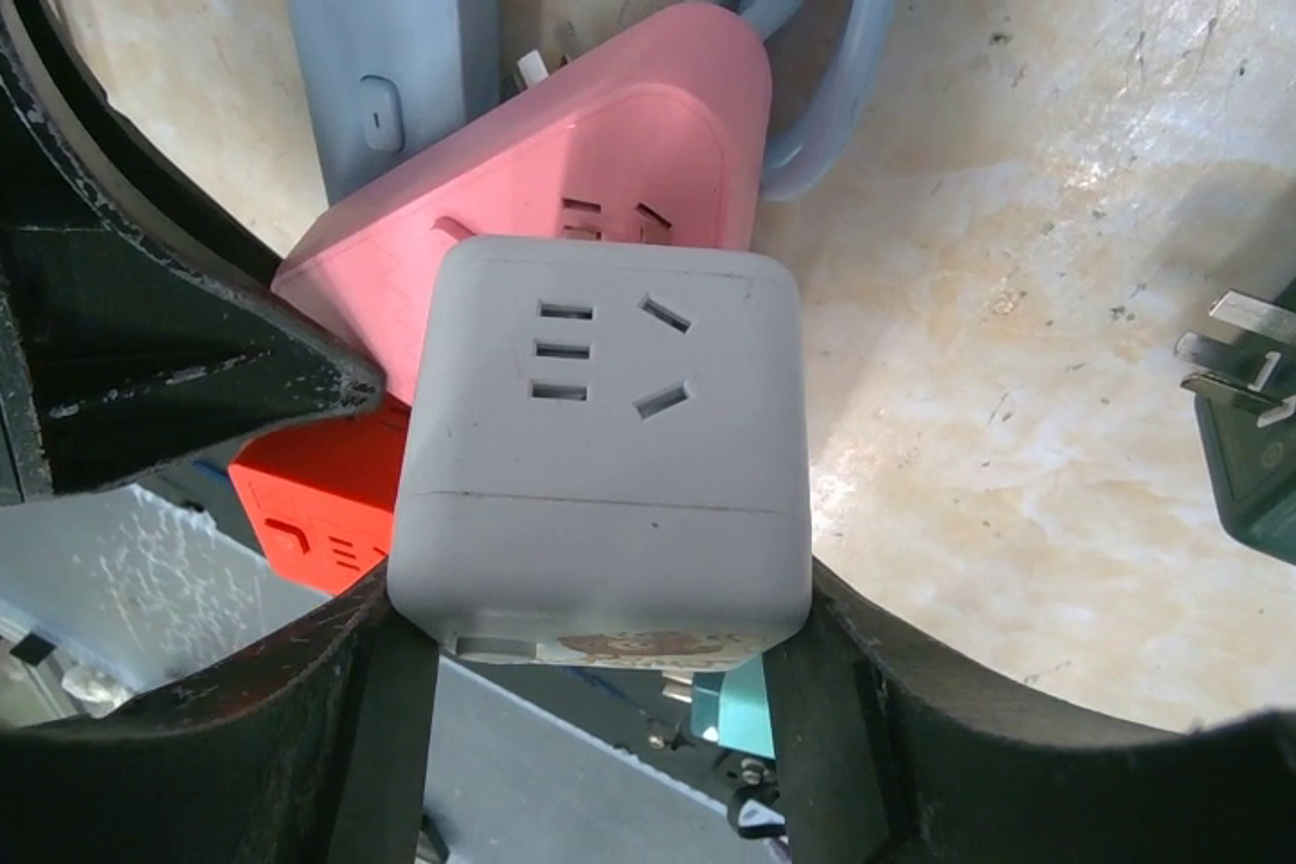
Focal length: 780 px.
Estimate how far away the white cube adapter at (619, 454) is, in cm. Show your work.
Real size ≈ 5.6 cm
Endpoints: (407, 445), (806, 463)
Size in pixels = √((806 − 407)² + (463 − 445)²) = 399 px
Depth = focal length × real size / size in pixels = 780 × 5.6 / 399 = 10.9 cm
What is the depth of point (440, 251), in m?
0.166
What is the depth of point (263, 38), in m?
0.229
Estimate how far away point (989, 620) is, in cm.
27.4
